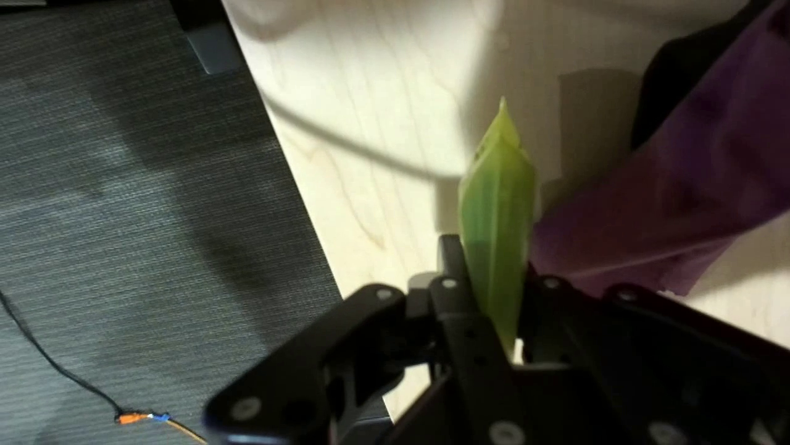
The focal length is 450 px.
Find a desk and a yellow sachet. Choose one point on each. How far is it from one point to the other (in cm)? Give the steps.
Desk: at (382, 209), depth ≈ 20.3 cm
Yellow sachet: at (497, 209), depth ≈ 12.8 cm
Offset across the image ≈ 3.5 cm
Depth offset = 20.3 - 12.8 = 7.5 cm
Straight-line distance = √(offset across the image² + depth offset²) = √(3.5² + 7.5²) = 8.3 cm
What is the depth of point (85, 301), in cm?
125.2
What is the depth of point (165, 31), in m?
0.894
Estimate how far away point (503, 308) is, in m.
0.133
